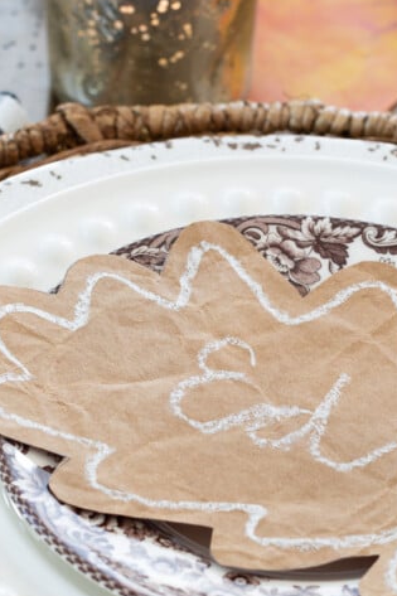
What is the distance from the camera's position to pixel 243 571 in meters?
0.43

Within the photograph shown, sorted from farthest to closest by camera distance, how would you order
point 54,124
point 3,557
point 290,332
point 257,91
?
point 257,91 > point 54,124 > point 290,332 > point 3,557

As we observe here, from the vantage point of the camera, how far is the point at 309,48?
38.1 inches

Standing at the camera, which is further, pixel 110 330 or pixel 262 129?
pixel 262 129

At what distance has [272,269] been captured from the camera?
1.77ft

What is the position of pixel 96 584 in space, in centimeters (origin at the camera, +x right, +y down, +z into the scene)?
(-3, 9, 43)

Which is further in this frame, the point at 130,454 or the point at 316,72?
the point at 316,72

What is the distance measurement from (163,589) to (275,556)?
1.5 inches

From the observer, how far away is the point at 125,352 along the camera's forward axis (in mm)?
497

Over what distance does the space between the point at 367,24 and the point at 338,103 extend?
4.1 inches

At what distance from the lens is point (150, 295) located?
523mm

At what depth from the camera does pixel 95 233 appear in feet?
1.85

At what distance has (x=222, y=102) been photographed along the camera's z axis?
85 centimetres

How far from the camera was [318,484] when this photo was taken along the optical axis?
45 cm

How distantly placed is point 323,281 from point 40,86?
0.44m

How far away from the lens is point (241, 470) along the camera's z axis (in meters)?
0.45

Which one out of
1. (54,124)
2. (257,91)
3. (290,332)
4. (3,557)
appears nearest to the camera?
(3,557)

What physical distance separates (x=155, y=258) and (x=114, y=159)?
0.08 meters

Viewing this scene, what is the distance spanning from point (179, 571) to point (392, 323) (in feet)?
0.48

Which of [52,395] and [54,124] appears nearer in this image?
[52,395]

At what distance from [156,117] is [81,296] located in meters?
0.18

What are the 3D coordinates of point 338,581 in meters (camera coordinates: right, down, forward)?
(0.04, 0.09, 0.43)

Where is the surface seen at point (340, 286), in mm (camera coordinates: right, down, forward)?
(55, -4, 533)
